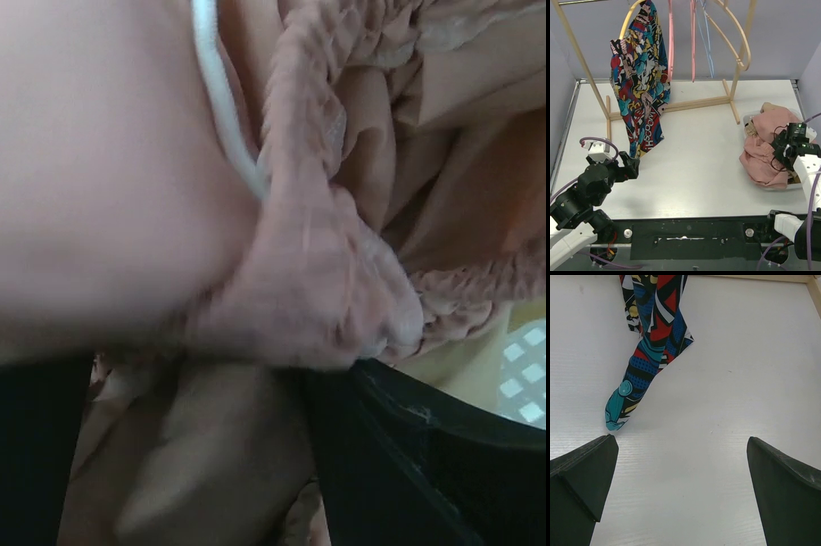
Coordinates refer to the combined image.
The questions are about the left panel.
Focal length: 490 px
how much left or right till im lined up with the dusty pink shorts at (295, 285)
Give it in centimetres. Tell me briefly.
My estimate is 2.0 cm to the right.
